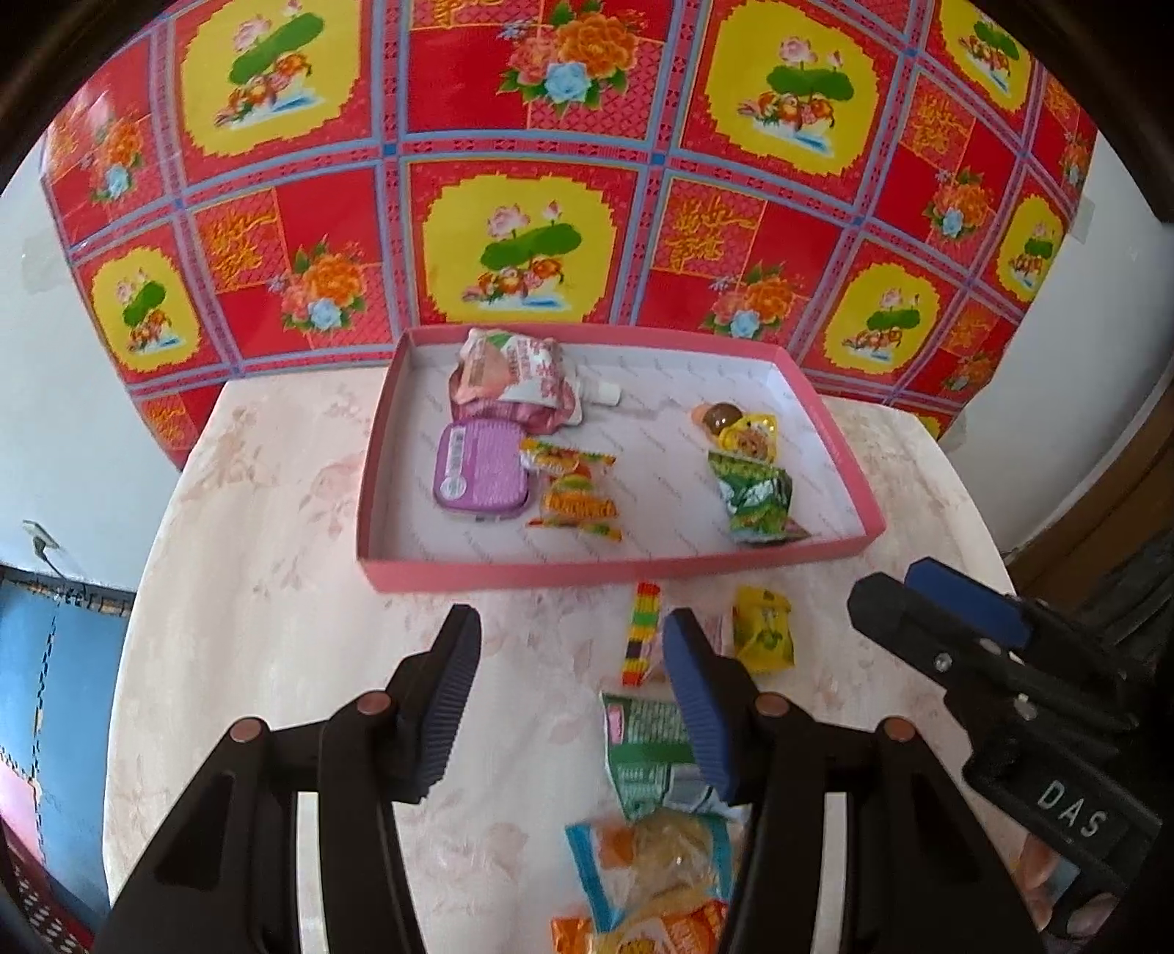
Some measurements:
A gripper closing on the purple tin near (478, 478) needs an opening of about 45 millimeters.
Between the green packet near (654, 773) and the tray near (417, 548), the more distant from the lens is the tray.
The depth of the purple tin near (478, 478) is 217 millimeters.
